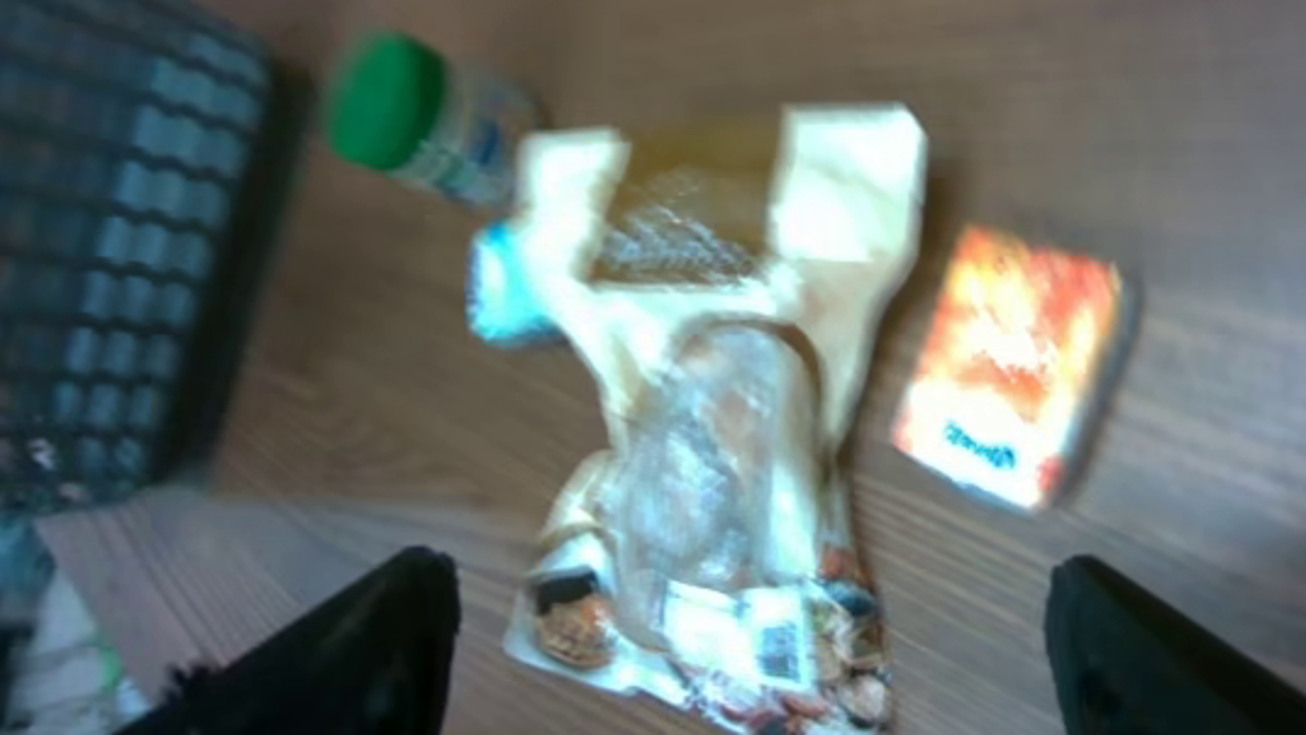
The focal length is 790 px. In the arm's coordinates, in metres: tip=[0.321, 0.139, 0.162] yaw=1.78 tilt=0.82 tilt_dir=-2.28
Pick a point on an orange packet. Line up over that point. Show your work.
Orange packet: at (1033, 316)
Where the gripper would land: (1082, 512)
Error right in the picture ≈ -0.006 m
Error up in the picture ≈ 0.058 m
Picture right, in the arm's axes = (cos(yaw), sin(yaw)) = (cos(1.78), sin(1.78)) = (-0.208, 0.978)
Picture up, in the arm's axes = (-sin(yaw), cos(yaw)) = (-0.978, -0.208)
Move = error right * picture right + error up * picture up = -0.006 * (-0.208, 0.978) + 0.058 * (-0.978, -0.208) = (-0.055, -0.018) m
New position = tip + move = (0.321, 0.139) + (-0.055, -0.018) = (0.266, 0.121) m
Length of the move = sqrt((-0.055)^2 + (-0.018)^2) = 0.058 m
Already lined up (within 0.02 m)? 0.058 >= 0.02, so no
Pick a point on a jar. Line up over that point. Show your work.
Jar: at (430, 120)
Where the gripper would land: (1082, 512)
Error right in the picture ≈ -0.260 m
Error up in the picture ≈ 0.165 m
Picture right, in the arm's axes = (cos(yaw), sin(yaw)) = (cos(1.78), sin(1.78)) = (-0.208, 0.978)
Picture up, in the arm's axes = (-sin(yaw), cos(yaw)) = (-0.978, -0.208)
Move = error right * picture right + error up * picture up = -0.260 * (-0.208, 0.978) + 0.165 * (-0.978, -0.208) = (-0.107, -0.289) m
New position = tip + move = (0.321, 0.139) + (-0.107, -0.289) = (0.214, -0.150) m
Length of the move = sqrt((-0.107)^2 + (-0.289)^2) = 0.308 m
Already lined up (within 0.02 m)? 0.308 >= 0.02, so no
